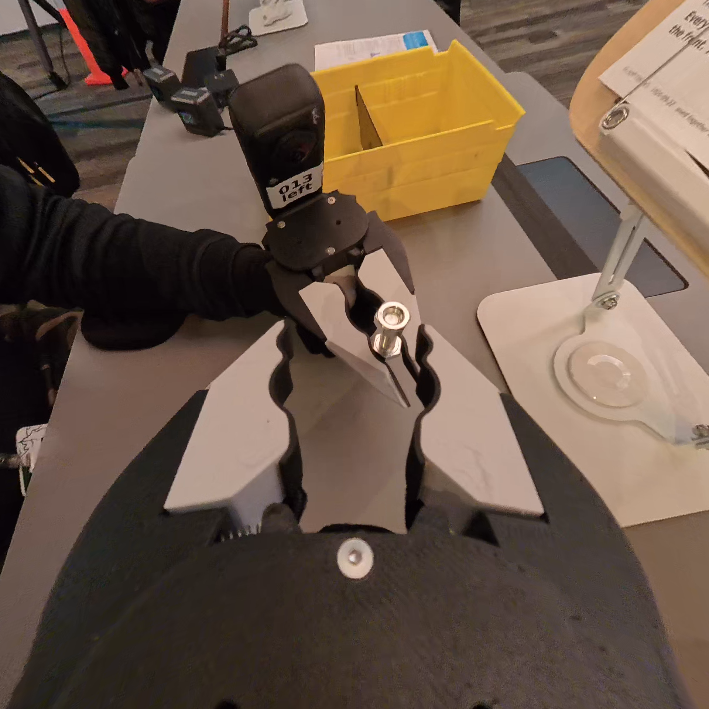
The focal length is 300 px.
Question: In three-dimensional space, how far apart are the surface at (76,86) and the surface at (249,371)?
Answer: 417.7 centimeters

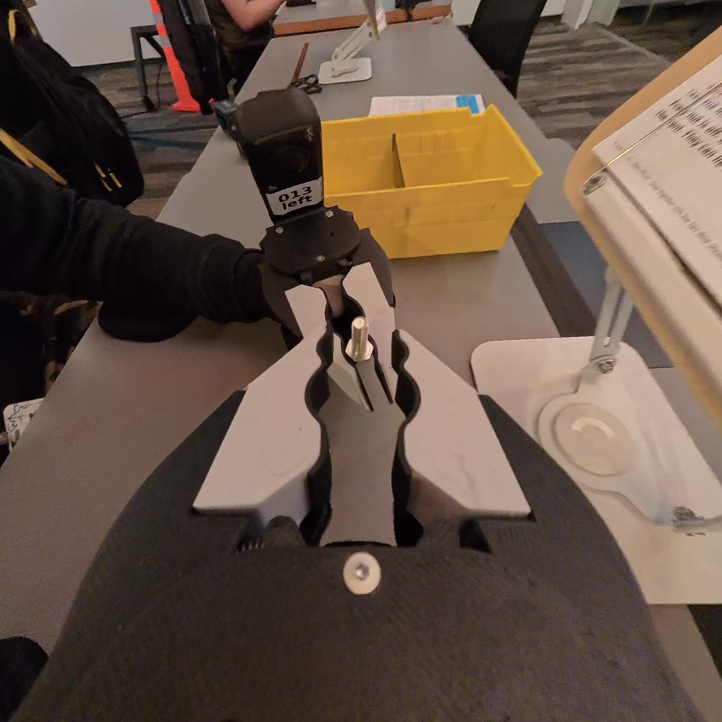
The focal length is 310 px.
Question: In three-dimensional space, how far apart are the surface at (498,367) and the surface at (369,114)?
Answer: 78.5 centimeters

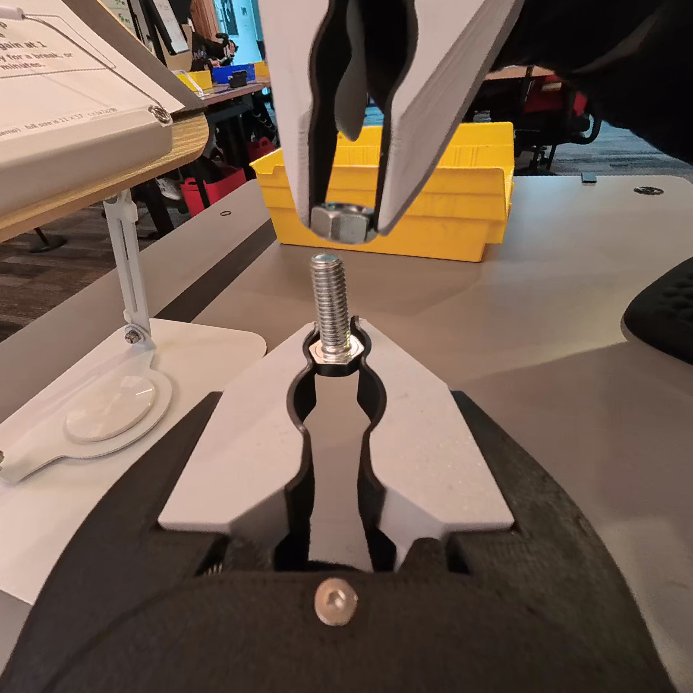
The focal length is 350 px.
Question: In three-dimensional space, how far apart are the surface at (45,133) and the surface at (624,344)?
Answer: 39.2 centimeters

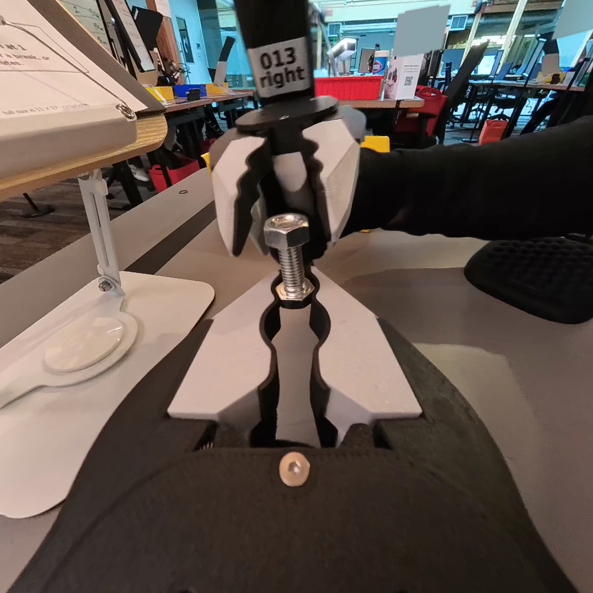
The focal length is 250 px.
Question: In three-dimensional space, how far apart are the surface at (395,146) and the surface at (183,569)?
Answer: 252.7 centimeters

